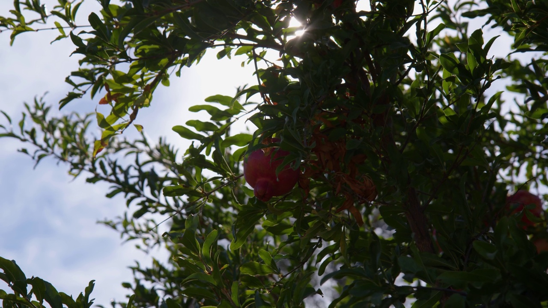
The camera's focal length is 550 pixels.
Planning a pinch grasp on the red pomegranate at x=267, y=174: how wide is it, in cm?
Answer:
approx. 6.8 cm
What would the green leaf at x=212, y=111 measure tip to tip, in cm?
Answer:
approx. 6.9 cm
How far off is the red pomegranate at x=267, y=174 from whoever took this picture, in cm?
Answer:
approx. 70.4 cm
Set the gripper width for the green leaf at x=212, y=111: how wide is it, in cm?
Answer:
approx. 1.8 cm
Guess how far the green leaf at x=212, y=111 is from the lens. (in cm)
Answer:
approx. 77.4 cm
